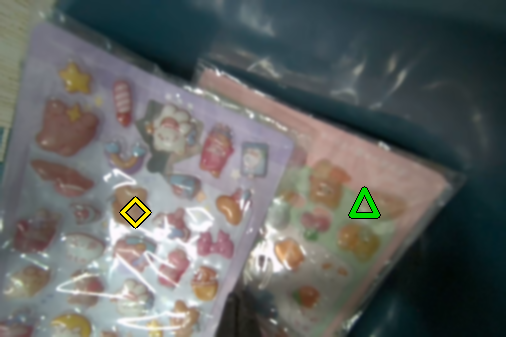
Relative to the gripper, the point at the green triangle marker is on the right.
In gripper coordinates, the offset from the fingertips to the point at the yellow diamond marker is 5 centimeters left, 4 centimeters up and 2 centimeters forward.
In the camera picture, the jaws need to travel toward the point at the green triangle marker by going up.
